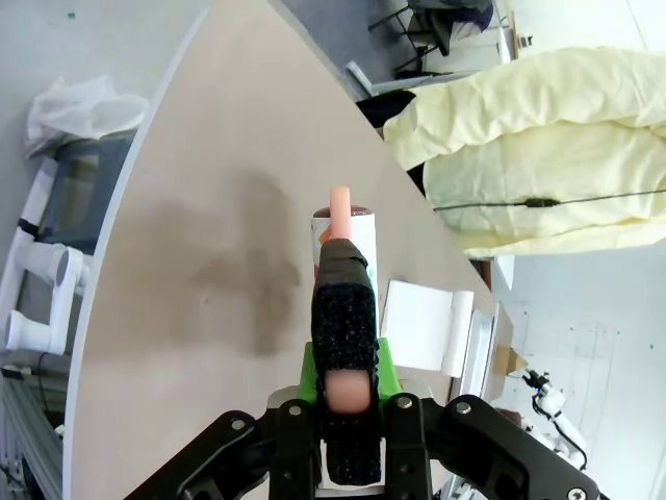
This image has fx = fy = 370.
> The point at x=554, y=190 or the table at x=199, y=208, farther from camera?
I'd go with the point at x=554, y=190.
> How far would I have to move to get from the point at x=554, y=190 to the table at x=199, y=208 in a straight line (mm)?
That's roughly 626 millimetres.
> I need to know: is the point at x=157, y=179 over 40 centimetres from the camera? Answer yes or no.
No.
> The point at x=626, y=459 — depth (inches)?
The point at x=626, y=459 sits about 99.1 inches away.
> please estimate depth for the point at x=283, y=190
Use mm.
Depth: 283 millimetres.
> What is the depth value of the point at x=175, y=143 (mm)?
That's 197 millimetres.
